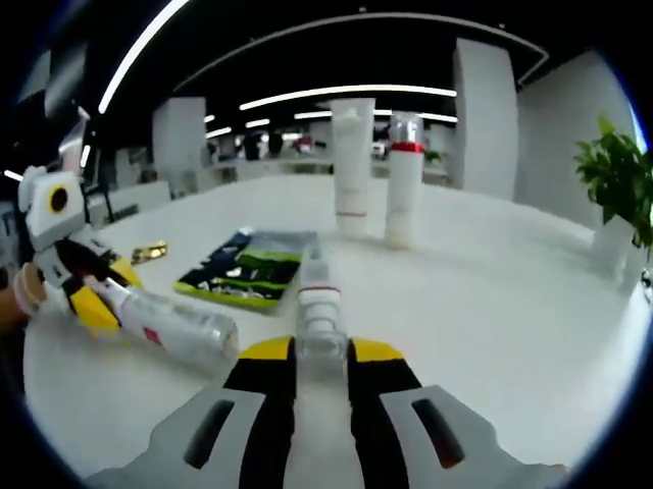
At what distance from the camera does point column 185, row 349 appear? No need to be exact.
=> 10 centimetres
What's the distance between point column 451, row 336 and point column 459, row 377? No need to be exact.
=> 4 centimetres
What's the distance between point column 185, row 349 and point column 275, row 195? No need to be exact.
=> 60 centimetres
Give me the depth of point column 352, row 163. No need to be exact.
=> 26 centimetres
